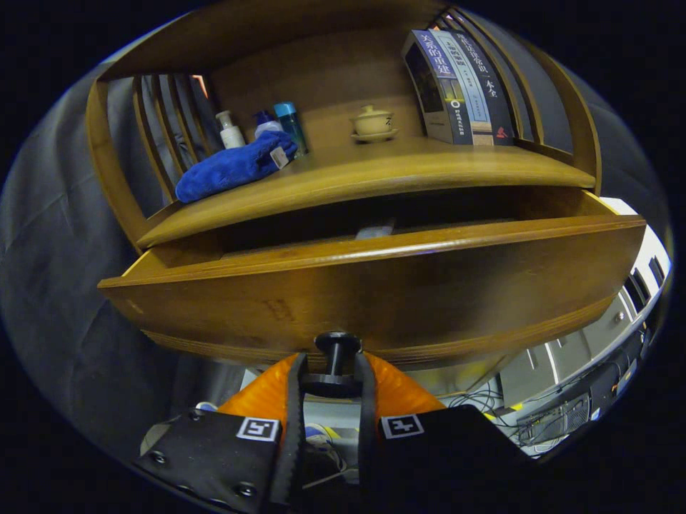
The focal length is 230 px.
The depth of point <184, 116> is 28.8 cm.
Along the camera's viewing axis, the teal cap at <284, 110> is 36.7 cm out.
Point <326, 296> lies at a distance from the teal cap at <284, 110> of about 45.5 cm.
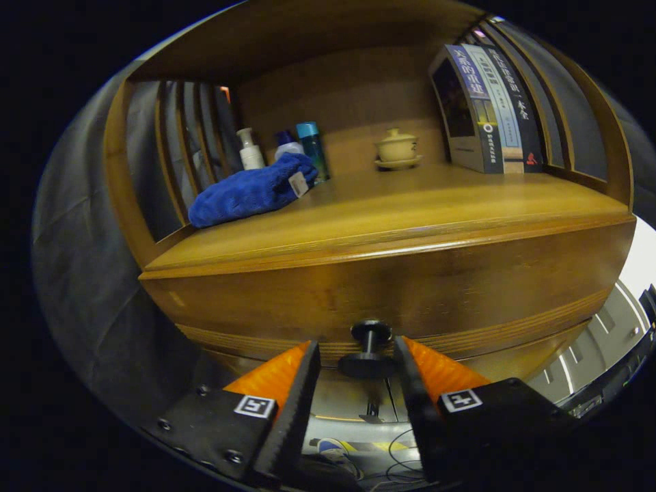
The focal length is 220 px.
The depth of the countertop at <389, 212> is 15.0 cm.
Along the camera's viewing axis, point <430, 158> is 40.0 cm out.
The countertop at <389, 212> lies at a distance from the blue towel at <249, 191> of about 17.1 cm.
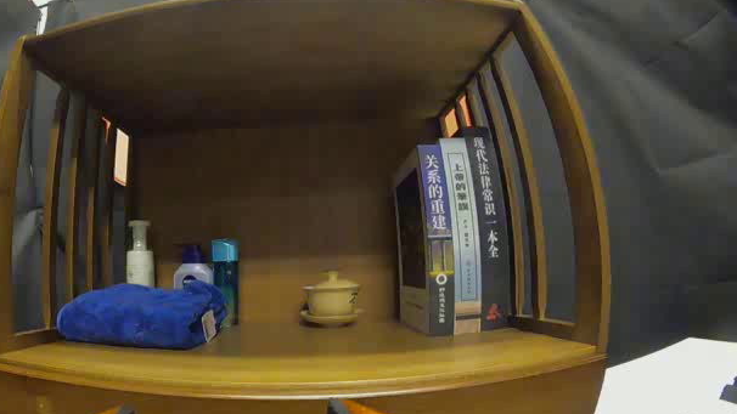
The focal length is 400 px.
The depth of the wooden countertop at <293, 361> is 30.9 cm.
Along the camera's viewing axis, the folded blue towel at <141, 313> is 33.5 cm out.
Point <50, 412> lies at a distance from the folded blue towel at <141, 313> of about 15.7 cm.
